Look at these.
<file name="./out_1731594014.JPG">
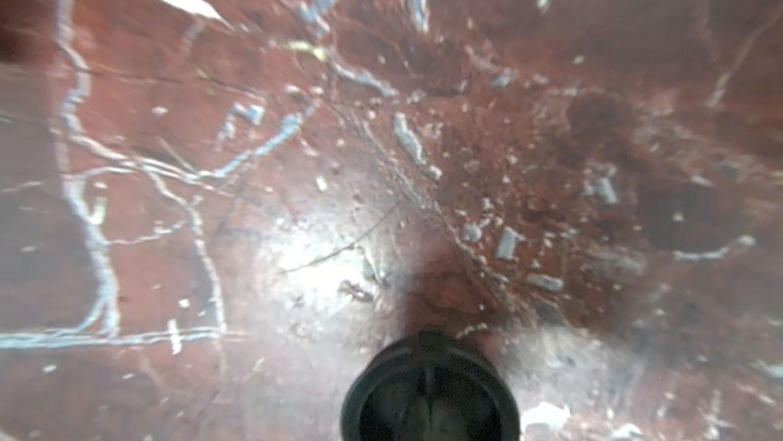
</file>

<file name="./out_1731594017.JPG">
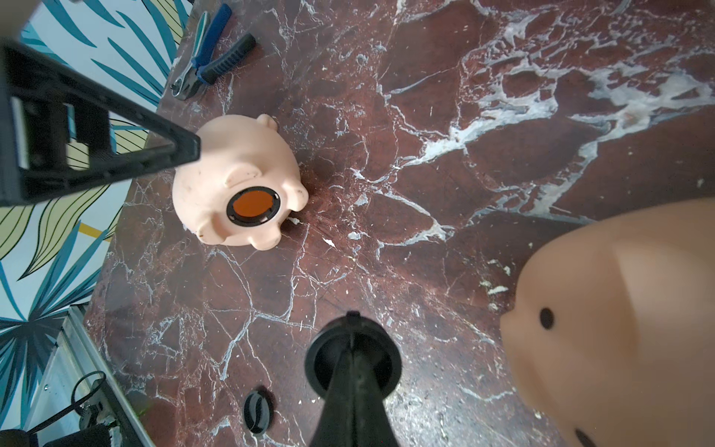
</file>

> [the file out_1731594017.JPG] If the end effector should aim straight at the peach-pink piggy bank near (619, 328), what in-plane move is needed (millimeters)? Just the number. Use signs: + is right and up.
(+77, +29)
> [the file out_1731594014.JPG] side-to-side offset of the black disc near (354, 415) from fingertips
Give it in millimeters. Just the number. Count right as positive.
-16
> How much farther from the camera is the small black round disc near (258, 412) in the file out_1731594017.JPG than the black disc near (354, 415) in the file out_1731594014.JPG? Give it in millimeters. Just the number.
148
